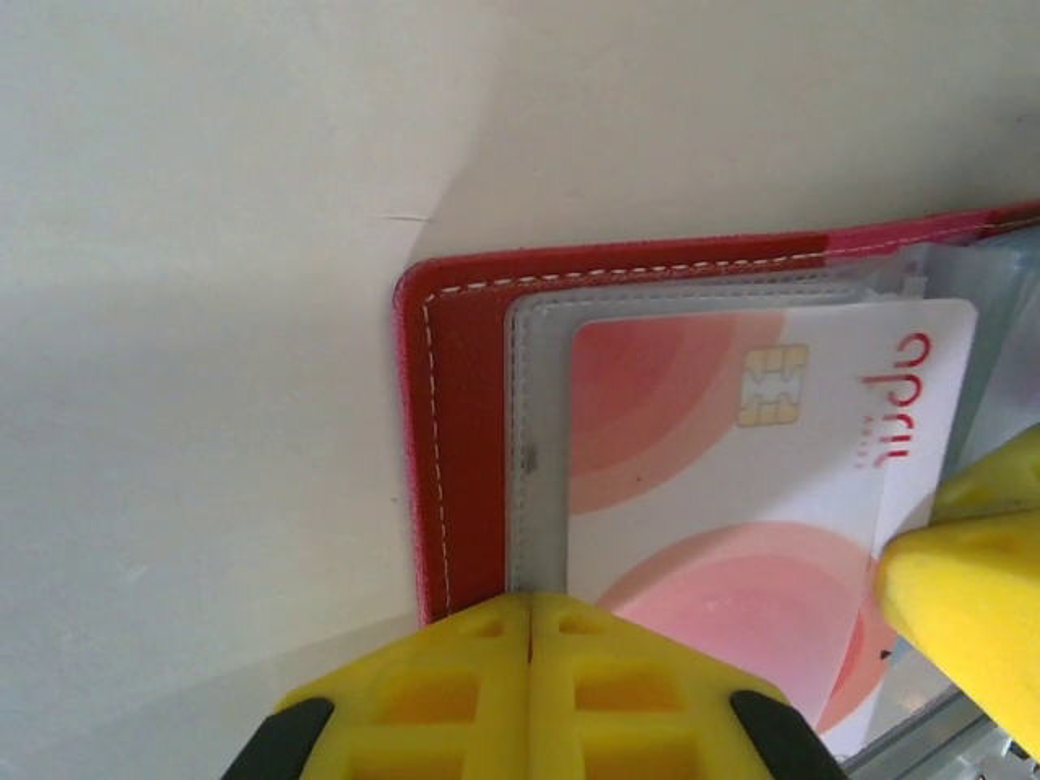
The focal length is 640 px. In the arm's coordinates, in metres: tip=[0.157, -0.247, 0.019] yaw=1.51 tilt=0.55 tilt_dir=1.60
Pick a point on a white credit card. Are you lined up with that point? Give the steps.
White credit card: pixel (732, 472)
Going straight down, the gripper lands at: (516, 609)
Error right in the image ≈ 0.030 m
Error up in the image ≈ 0.021 m
Image right, in the arm's axes = (cos(yaw), sin(yaw)) = (cos(1.51), sin(1.51)) = (0.061, 0.998)
Image up, in the arm's axes = (-sin(yaw), cos(yaw)) = (-0.998, 0.061)
Move = error right × image right + error up × image up = 0.030 × (0.061, 0.998) + 0.021 × (-0.998, 0.061) = (-0.019, 0.031) m
Target = tip + move = (0.157, -0.247) + (-0.019, 0.031) = (0.138, -0.216) m
Distance to move = √((-0.019)² + 0.031²) = 0.036 m
Lined up (within 0.02 m)? 0.036 ≥ 0.02, so no
